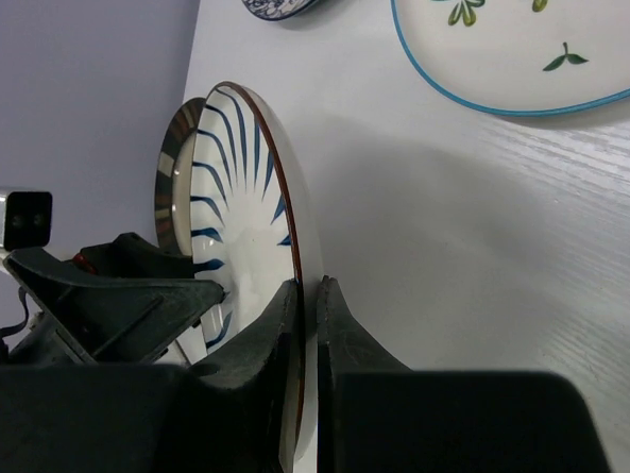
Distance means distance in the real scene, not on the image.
The point at (39, 110) is how far from the point at (596, 118)? Roughly is fine.
0.56 m.

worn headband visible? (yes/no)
No.

Where in the image do you see a radial-striped plate, and how far from the camera (in meters)?
(236, 176), 0.22 m

Estimate the distance that separates the point at (565, 218) and the point at (600, 411). Roughly is fine.
0.09 m.

